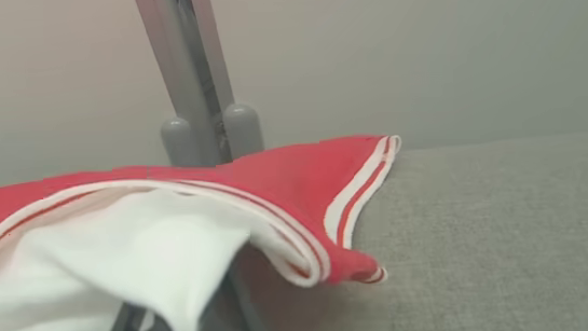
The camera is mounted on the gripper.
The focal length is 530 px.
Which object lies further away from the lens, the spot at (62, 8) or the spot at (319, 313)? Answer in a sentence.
The spot at (62, 8) is the farther one.

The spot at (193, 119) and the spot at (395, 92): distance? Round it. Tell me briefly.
Close to 22 cm.

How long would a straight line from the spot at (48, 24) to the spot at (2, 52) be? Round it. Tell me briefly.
About 7 cm.

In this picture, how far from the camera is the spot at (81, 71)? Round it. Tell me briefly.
About 55 cm from the camera.

